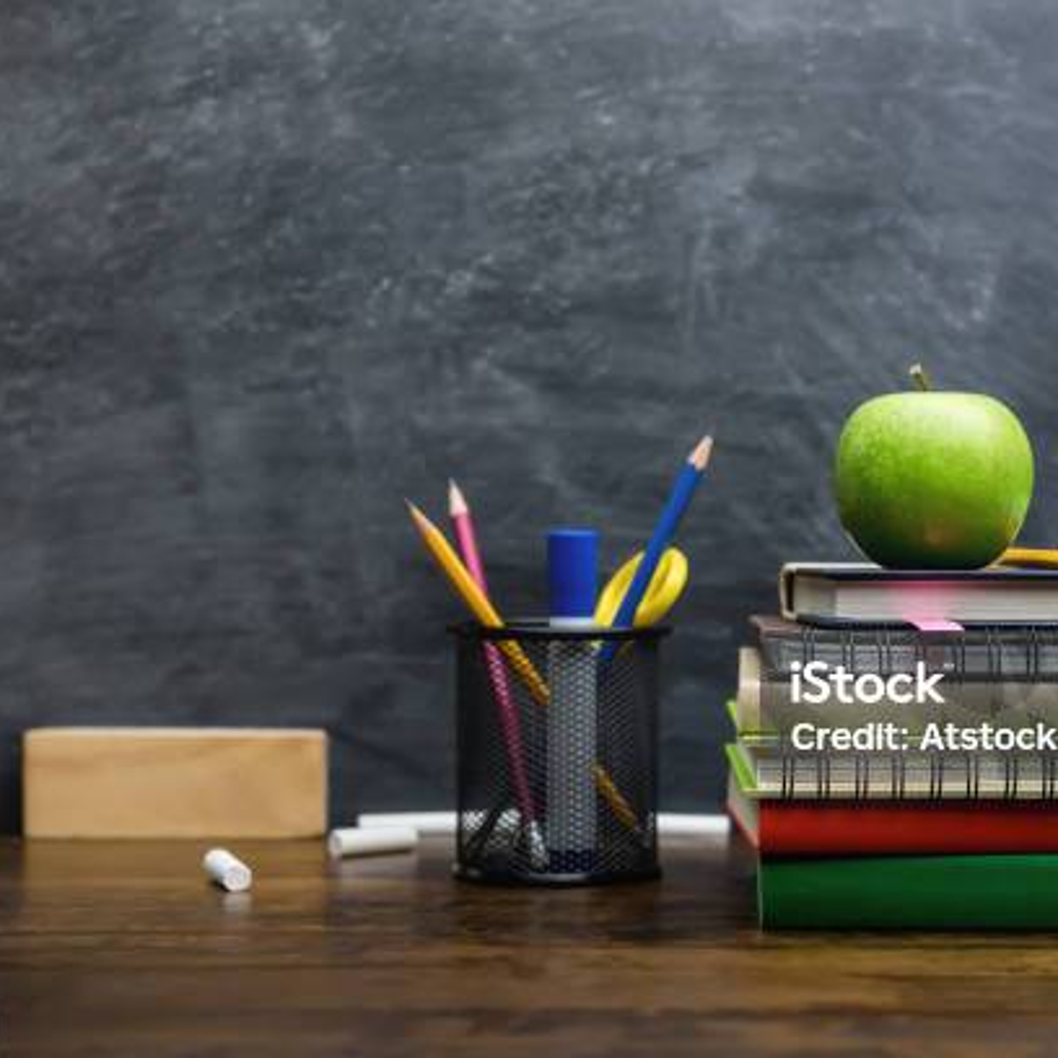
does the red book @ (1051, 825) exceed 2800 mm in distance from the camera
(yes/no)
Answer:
no
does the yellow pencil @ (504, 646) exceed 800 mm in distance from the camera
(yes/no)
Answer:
yes
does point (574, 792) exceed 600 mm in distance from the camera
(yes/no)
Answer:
yes
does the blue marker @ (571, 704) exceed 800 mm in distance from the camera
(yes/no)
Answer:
yes
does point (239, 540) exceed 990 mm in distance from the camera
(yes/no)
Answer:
yes
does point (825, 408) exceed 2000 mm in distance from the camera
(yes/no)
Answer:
no
